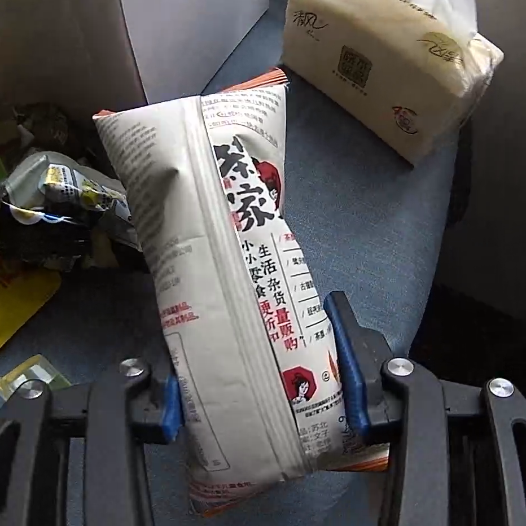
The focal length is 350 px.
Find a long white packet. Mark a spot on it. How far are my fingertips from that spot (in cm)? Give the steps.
Where the fingertips would meet: pixel (265, 308), depth ≈ 12.9 cm
Long white packet: pixel (245, 322), depth ≈ 9.0 cm
Ahead = object depth − fingertip depth = 9.0 − 12.9 = -3.9 cm
Right of the fingertips ≈ -0.6 cm
Down from the fingertips ≈ -0.7 cm
Total distance = √(ahead² + right² + down²) = √((-3.9)² + (-0.6)² + (-0.7)²) = 4.0 cm
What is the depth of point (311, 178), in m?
0.226
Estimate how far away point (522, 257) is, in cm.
47.9
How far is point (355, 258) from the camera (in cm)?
20.2
